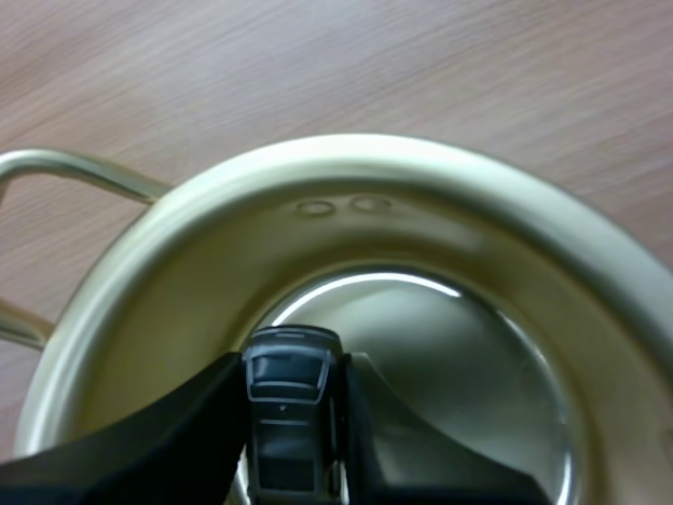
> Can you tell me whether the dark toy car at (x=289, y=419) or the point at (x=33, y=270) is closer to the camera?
The dark toy car at (x=289, y=419) is closest.
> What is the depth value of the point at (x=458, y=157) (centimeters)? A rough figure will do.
Around 8 cm.
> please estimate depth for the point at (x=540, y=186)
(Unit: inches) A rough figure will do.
Roughly 3 in from the viewpoint.
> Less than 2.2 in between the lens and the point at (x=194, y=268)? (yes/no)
No.
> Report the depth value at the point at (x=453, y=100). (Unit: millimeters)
157 mm, roughly.
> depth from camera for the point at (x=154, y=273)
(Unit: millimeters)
It's about 105 mm away.
